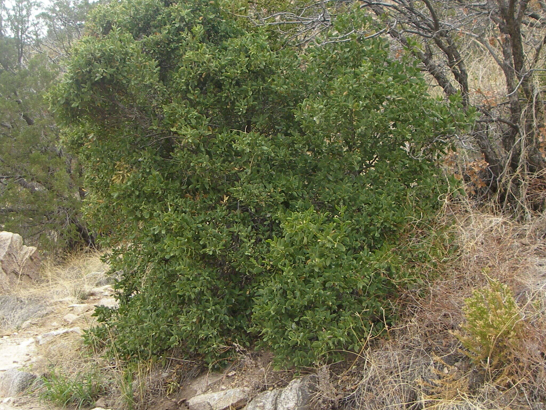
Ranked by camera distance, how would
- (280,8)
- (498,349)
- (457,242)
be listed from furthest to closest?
1. (280,8)
2. (457,242)
3. (498,349)

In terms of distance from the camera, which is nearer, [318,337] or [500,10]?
[318,337]

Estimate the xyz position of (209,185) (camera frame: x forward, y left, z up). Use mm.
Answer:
(4422, 492, 153)

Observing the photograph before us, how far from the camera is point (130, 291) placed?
5.15m

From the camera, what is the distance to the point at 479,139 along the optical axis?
5.09m

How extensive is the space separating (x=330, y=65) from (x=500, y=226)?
1764 mm

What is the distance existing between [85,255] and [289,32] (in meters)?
6.95

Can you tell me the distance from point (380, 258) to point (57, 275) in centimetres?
713

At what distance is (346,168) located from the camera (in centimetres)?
441

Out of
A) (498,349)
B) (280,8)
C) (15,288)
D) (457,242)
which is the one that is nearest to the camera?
(498,349)

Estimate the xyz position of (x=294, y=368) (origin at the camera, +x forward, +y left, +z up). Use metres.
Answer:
(3.98, -0.15, -1.12)

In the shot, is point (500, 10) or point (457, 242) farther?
point (500, 10)

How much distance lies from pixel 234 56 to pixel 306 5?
62.0 inches

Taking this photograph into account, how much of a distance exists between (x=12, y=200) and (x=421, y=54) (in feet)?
27.6

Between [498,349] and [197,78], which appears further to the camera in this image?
[197,78]

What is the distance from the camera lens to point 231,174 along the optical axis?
4417 millimetres

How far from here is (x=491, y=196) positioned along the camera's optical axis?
516 centimetres

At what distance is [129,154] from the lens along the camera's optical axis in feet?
15.4

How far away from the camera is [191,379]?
4.56 meters

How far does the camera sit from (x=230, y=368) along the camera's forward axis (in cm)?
442

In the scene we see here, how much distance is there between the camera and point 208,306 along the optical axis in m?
4.29

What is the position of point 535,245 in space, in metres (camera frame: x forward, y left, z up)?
(4.01, -1.79, -0.28)

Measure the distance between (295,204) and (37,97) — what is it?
917cm
